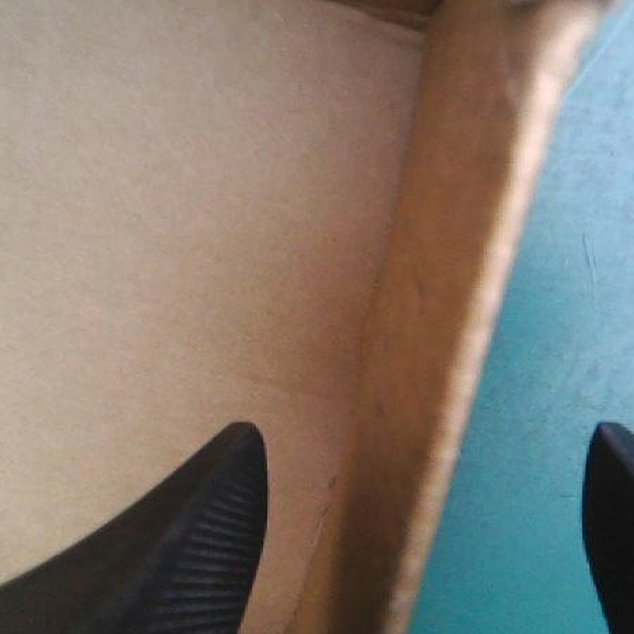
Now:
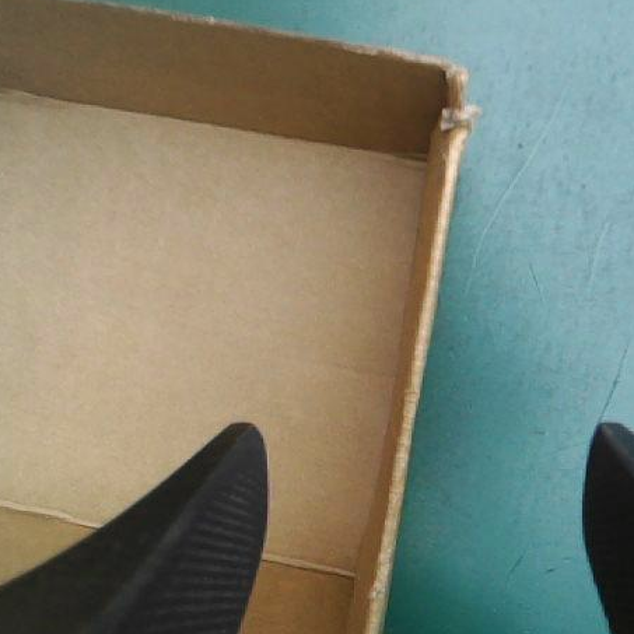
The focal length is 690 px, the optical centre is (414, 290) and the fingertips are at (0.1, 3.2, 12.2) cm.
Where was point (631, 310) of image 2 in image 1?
out of view
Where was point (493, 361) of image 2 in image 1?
[503, 386]
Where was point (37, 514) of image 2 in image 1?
out of view
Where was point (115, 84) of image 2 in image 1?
out of view
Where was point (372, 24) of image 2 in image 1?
out of view
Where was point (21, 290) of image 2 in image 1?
out of view
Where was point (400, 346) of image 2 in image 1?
[361, 355]
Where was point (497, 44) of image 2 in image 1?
out of view
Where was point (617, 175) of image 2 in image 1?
out of view
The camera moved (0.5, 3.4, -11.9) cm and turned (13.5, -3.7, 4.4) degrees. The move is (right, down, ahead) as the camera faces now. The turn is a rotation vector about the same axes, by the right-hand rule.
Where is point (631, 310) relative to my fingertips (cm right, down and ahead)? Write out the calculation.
Match in image 1: out of view, so can't triangulate
Estimated depth ≈ 28.3 cm
Right of the camera = (x - centre x) · depth / focal length = (631 - 414) · 28.3 / 690 = 8.9 cm
Down from the camera = (y - centre y) · depth / focal length = (310 - 290) · 28.3 / 690 = 0.8 cm
Offset = (right, down, depth) - fingertips = (8.9, 0.8, 28.3) - (0.1, 3.2, 12.2) = (8.8, -2.4, 16.1) cm
Is that point where the fingertips would close? no
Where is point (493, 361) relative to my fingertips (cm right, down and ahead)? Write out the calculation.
Match in image 1: (503, 386)
Lens distortion: small
Without the rotation = (503, 386) rotated by (-13.5, 3.7, -4.4) degrees = (570, 553)
Parallax in y = 553 - 361 = 192 px
Pixels from centre = 553 - 290 = 263 px
Depth = (focal length · move down - pixels from centre · move ahead) / parallax = (690 · 3.4 - 263 · (-11.9)) / 192 = (2346 - (-3129.7)) / 192 = 5475.7 / 192 = 28.5 cm
Right of the camera = (x - centre x) · depth / focal length = (493 - 414) · 28.5 / 690 = 3.3 cm
Down from the camera = (y - centre y) · depth / focal length = (361 - 290) · 28.5 / 690 = 2.9 cm
Offset = (right, down, depth) - fingertips = (3.3, 2.9, 28.5) - (0.1, 3.2, 12.2) = (3.2, -0.3, 16.3) cm
Is that point where the fingertips would close? no
